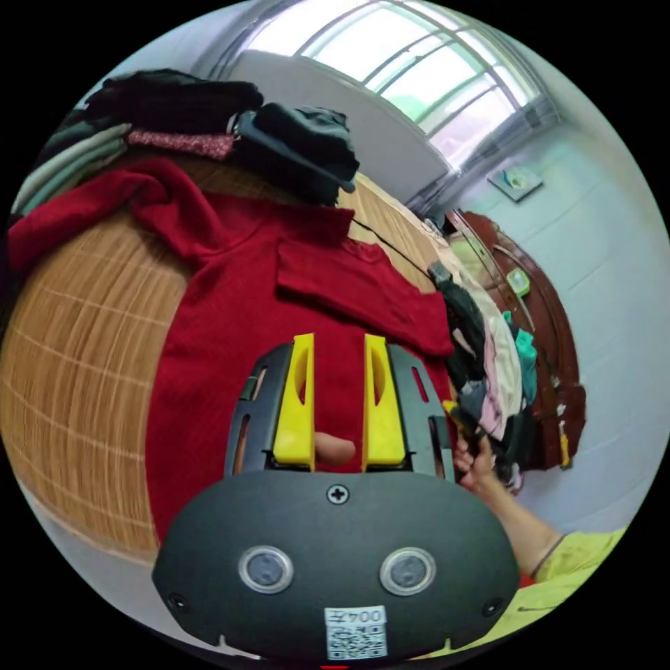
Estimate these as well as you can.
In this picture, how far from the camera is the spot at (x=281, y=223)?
0.419 m.

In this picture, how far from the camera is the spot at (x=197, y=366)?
0.214 m.

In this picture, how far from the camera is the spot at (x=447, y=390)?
0.569 m.

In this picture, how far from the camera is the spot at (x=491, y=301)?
0.951 m.

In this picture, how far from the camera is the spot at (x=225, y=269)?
0.287 m.

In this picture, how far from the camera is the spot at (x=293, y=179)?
0.493 m.

